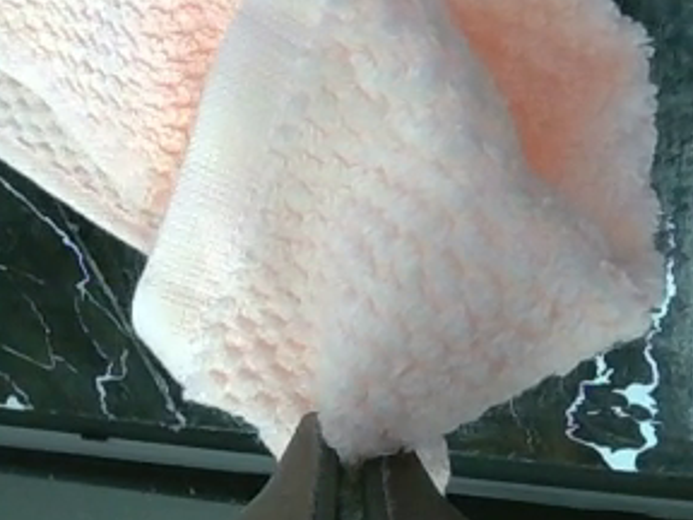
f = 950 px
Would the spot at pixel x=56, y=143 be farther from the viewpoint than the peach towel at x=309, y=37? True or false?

true

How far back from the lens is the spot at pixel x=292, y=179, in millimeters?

Somewhere near 132 millimeters.

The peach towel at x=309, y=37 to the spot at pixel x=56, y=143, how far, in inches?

Around 3.2 inches, point to point.

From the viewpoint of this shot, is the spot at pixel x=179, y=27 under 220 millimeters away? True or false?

true

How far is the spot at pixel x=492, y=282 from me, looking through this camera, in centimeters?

The spot at pixel x=492, y=282 sits about 12.3 centimeters away.

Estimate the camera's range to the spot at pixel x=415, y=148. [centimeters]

It's about 12.3 centimeters away.

